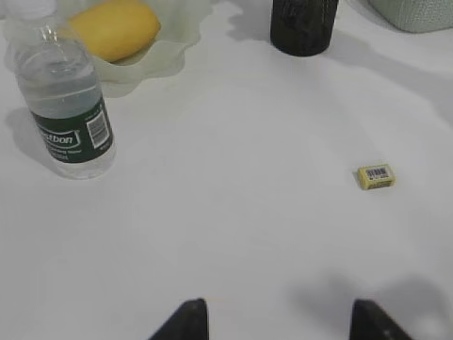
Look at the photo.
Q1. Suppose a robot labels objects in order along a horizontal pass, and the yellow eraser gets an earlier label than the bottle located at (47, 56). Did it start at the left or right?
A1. right

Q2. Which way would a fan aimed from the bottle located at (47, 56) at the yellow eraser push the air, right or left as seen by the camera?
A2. right

